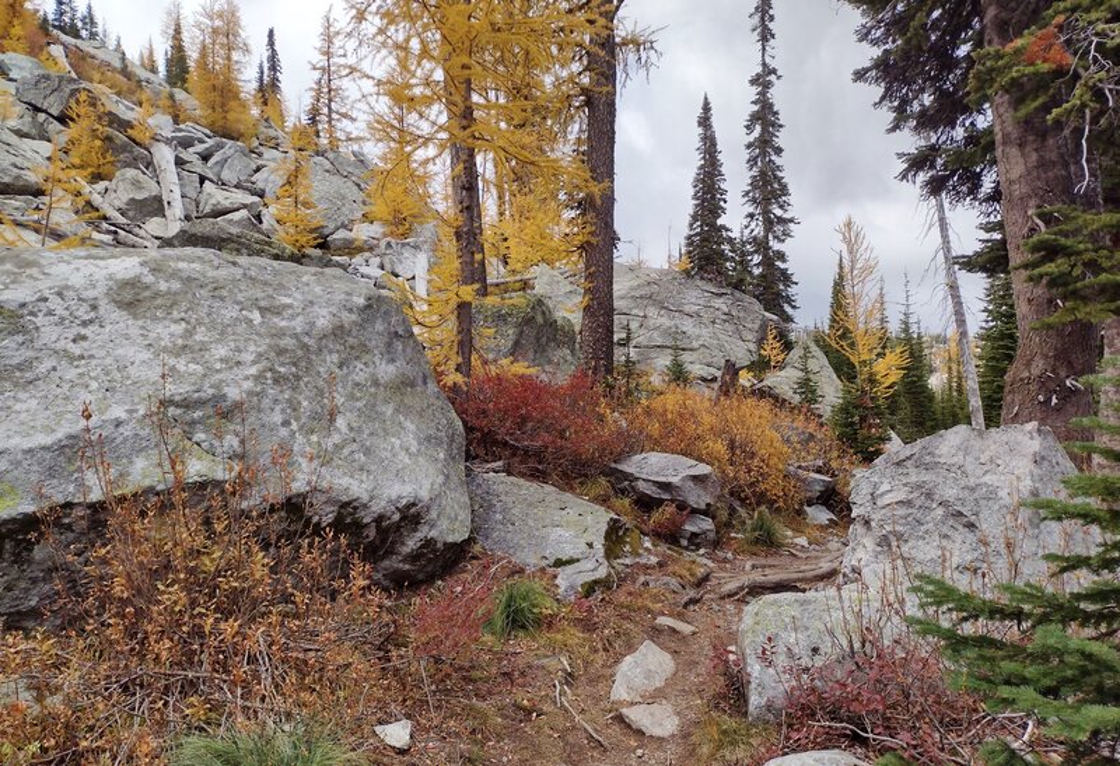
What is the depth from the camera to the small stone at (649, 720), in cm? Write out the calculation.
Opposite edges: (622, 718), (679, 718)
Real span parallel to the image plane ≈ 34.6 cm
Span in pixels = 679 − 622 = 57 px
Focal length ≈ 540 px
Depth = focal length × real span / span in pixels = 540 × 34.6 / 57 = 327.8 cm
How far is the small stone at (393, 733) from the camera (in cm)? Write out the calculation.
Opposite edges: (373, 729), (413, 729)
Real span parallel to the image plane ≈ 18.8 cm
Span in pixels = 413 − 373 = 40 px
Depth = focal length × real span / span in pixels = 540 × 18.8 / 40 = 253.8 cm
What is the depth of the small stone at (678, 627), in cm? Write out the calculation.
Opposite edges: (655, 618), (695, 632)
Real span parallel to the image plane ≈ 34.9 cm
Span in pixels = √((695 − 655)² + (632 − 618)²) = 42 px
Depth = focal length × real span / span in pixels = 540 × 34.9 / 42 = 448.7 cm
